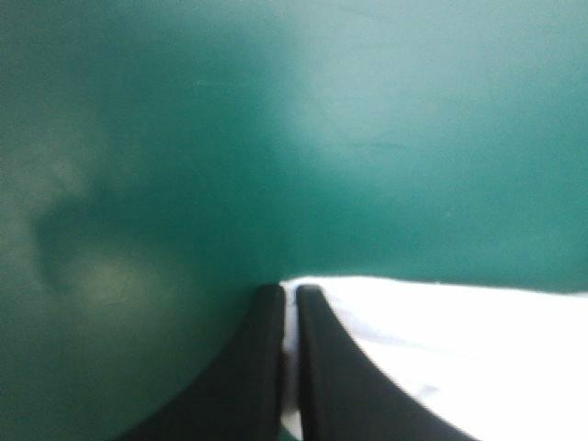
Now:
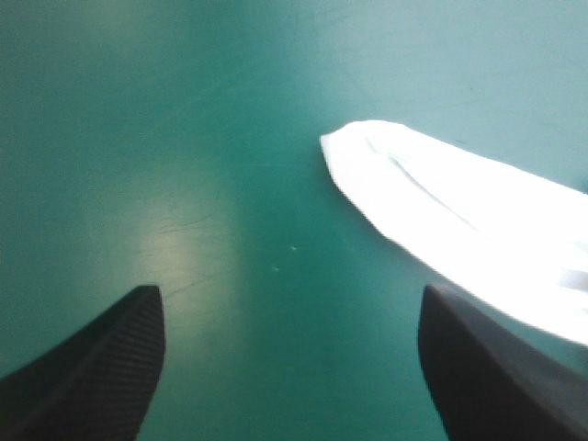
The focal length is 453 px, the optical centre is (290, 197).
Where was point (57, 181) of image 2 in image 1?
out of view
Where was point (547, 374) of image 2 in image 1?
on the gripper
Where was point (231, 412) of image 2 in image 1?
out of view
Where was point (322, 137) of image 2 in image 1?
out of view
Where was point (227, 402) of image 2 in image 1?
out of view
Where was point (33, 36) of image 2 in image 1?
out of view
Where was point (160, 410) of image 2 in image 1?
out of view
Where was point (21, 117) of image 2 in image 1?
out of view
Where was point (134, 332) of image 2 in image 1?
on the gripper
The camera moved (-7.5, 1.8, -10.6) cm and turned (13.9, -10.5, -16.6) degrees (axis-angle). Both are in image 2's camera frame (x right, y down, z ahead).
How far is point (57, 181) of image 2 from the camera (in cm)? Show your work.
Match in image 1: out of view, so can't triangulate
Depth by eye: about 22.6 cm
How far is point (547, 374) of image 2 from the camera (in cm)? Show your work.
Match in image 1: it moves with the camera, so can't triangulate
Depth by eye: about 7.7 cm
